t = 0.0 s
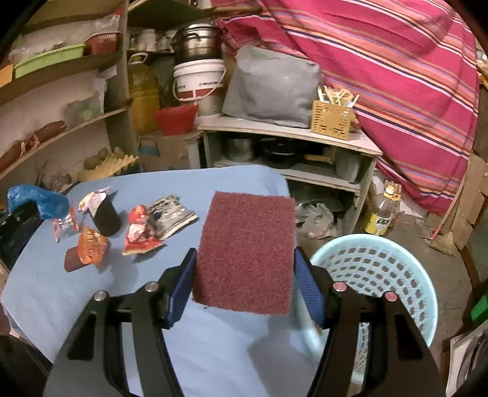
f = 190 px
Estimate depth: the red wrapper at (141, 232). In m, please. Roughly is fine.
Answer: Maybe 0.28 m.
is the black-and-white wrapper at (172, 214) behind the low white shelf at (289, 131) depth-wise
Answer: no
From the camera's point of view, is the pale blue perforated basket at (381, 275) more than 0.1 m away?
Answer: yes
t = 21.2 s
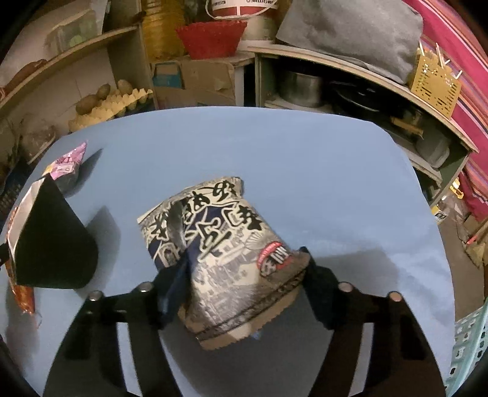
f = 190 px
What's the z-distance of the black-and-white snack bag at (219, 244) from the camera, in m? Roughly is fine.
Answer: Roughly 0.10 m from the viewpoint.
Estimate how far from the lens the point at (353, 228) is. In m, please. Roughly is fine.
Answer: 0.13 m or so.
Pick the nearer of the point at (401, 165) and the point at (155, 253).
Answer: The point at (155, 253) is the nearer one.
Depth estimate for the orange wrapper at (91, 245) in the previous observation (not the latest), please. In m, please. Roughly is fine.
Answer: It's 0.25 m away.
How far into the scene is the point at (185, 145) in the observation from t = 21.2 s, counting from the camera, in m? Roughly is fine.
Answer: Approximately 0.19 m.
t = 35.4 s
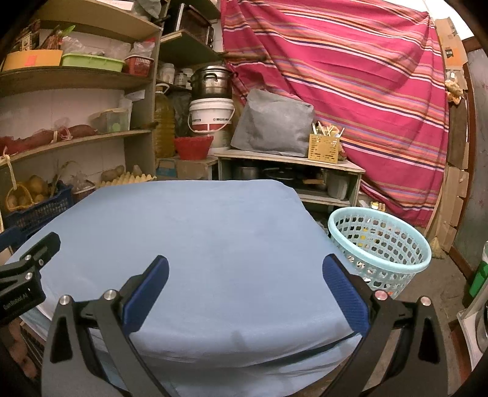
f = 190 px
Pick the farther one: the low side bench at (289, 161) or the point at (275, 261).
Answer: The low side bench at (289, 161) is the farther one.
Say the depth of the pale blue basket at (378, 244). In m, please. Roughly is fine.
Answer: I'd estimate 0.40 m.
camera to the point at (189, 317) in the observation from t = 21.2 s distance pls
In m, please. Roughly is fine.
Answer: The point at (189, 317) in the observation from t = 21.2 s sits about 0.09 m away.
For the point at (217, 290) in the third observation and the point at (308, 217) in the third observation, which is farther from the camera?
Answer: It's the point at (308, 217) in the third observation.
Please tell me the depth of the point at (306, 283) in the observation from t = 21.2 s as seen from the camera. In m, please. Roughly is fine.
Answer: Maybe 0.09 m.
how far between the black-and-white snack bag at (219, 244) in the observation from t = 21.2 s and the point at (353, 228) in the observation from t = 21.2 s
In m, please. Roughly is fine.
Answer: Around 0.10 m.
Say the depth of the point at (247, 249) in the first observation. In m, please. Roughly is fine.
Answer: Maybe 0.11 m.
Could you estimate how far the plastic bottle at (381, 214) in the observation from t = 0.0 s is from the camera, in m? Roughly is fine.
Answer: Its depth is about 0.82 m.
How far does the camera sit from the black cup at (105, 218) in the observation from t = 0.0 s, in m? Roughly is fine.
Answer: The black cup at (105, 218) in the observation from t = 0.0 s sits about 0.29 m away.
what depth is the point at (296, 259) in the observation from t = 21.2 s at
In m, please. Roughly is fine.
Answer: About 0.10 m.
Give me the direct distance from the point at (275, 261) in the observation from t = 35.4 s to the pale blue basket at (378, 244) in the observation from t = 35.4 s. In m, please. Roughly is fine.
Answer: It's about 0.34 m.
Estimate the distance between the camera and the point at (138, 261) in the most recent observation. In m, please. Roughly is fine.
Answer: That's 0.25 m.
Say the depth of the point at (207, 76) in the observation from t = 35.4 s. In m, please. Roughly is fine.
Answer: The depth is 0.96 m.
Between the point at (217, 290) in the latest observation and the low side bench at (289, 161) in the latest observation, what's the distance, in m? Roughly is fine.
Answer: About 0.74 m, straight-line.
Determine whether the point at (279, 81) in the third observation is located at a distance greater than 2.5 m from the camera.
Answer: no
